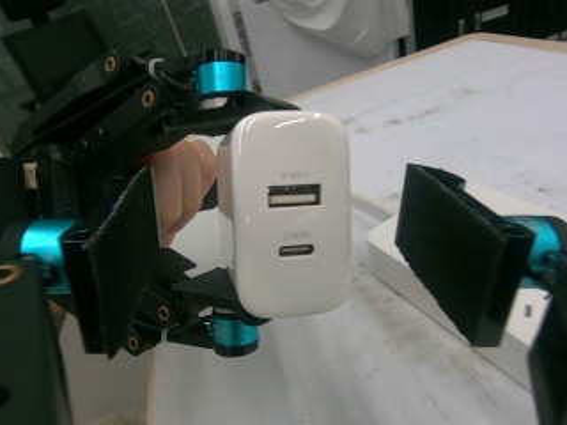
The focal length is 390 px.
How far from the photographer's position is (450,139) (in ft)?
1.263

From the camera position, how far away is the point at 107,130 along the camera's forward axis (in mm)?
131

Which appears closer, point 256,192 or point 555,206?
point 256,192

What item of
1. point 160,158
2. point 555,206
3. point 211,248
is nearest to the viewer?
point 160,158

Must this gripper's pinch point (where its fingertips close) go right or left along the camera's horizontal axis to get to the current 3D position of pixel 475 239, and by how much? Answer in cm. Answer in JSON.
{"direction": "right", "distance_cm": 4.0}

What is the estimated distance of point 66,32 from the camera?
53.45 inches

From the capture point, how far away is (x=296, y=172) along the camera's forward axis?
0.089m

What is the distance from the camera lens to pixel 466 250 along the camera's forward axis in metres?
0.083

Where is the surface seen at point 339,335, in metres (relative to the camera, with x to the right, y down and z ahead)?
(0.032, 0.072, 0.230)

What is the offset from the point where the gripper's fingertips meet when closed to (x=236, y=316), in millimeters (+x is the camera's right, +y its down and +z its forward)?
(-13, 26, 6)

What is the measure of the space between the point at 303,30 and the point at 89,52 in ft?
2.981

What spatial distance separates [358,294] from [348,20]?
65.42 inches

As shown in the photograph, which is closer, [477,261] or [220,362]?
[477,261]

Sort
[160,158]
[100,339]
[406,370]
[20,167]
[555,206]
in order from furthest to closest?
1. [555,206]
2. [406,370]
3. [160,158]
4. [20,167]
5. [100,339]

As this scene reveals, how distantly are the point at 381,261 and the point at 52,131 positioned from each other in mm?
191

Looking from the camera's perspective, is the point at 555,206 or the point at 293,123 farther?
the point at 555,206

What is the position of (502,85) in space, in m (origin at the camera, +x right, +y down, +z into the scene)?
(0.244, -0.142, 0.454)

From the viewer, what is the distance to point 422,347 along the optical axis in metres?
0.212

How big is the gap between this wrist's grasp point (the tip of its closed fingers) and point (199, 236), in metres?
0.249

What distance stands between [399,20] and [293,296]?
185.4cm

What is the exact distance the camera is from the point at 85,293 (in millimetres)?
70

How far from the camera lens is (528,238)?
0.240 ft

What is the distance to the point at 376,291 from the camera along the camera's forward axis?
0.821 ft

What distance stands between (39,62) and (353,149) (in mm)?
1388

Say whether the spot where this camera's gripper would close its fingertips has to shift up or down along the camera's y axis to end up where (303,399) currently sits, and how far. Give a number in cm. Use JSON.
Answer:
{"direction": "down", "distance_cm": 9.1}

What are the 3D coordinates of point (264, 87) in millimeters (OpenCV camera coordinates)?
(-93, -596, 1836)

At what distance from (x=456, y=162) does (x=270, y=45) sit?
1573 mm
